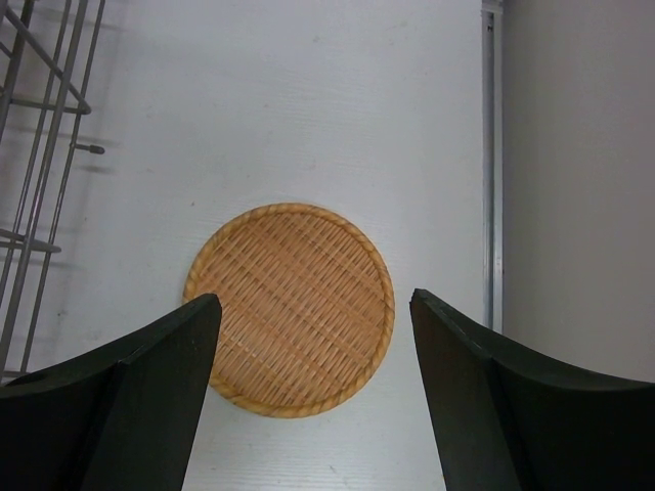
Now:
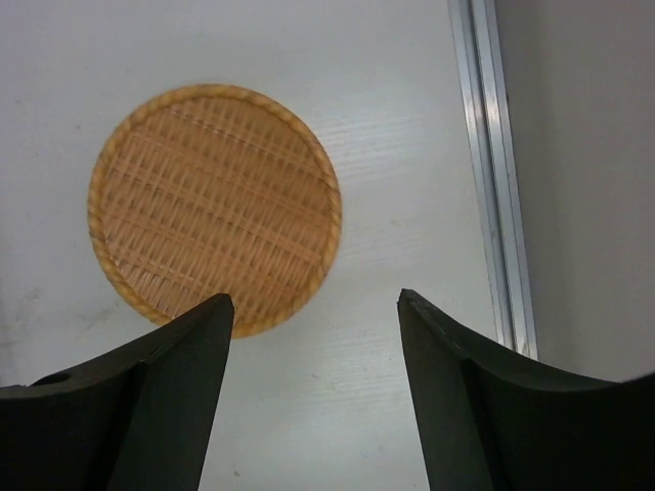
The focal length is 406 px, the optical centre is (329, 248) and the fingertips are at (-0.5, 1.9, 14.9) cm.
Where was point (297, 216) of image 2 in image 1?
[355, 323]
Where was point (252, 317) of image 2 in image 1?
[300, 401]
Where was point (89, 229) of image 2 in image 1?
[184, 290]
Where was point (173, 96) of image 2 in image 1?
[289, 207]
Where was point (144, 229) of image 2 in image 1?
[227, 303]
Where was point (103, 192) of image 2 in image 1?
[206, 264]
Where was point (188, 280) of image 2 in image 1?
[251, 356]
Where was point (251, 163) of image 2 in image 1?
[329, 272]
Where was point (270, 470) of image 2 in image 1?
out of view
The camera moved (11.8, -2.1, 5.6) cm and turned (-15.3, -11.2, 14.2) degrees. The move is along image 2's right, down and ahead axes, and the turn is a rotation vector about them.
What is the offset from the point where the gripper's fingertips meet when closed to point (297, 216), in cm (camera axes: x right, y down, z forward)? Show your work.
In image 1: (355, 323)
Lens distortion: small
With the camera's turn undone = (355, 323) rotated by (15.3, 11.2, -14.2) degrees = (440, 196)
Parallax in x = 440 - 297 = 143 px
Pixels from centre = 440 - 329 = 111 px
Depth = (focal length × move right - pixels from centre × move ahead) / parallax = (406 × 11.8 - 111 × 5.6) / 143 = (4790.8 - 621.6) / 143 = 4169.2 / 143 = 29.2 cm
Right of the camera = (x - centre x) × depth / focal length = (297 - 329) × 29.2 / 406 = -2.3 cm
Down from the camera = (y - centre y) × depth / focal length = (216 - 248) × 29.2 / 406 = -2.3 cm
Offset = (right, down, depth) - fingertips = (-2.3, -2.3, 29.2) - (-0.5, 1.9, 14.9) = (-1.8, -4.2, 14.3) cm
Between the fingers? no
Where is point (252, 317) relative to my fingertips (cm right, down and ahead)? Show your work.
In image 1: (300, 401)
Lens distortion: small
With the camera's turn undone = (300, 401) rotated by (15.3, 11.2, -14.2) degrees = (402, 281)
Parallax in x = 402 - 252 = 150 px
Pixels from centre = 402 - 329 = 73 px
Depth = (focal length × move right - pixels from centre × move ahead) / parallax = (406 × 11.8 - 73 × 5.6) / 150 = (4790.8 - 408.8) / 150 = 4382 / 150 = 29.2 cm
Right of the camera = (x - centre x) × depth / focal length = (252 - 329) × 29.2 / 406 = -5.5 cm
Down from the camera = (y - centre y) × depth / focal length = (317 - 248) × 29.2 / 406 = 5.0 cm
Offset = (right, down, depth) - fingertips = (-5.5, 5.0, 29.2) - (-0.5, 1.9, 14.9) = (-5.0, 3.1, 14.3) cm
Between the fingers? no
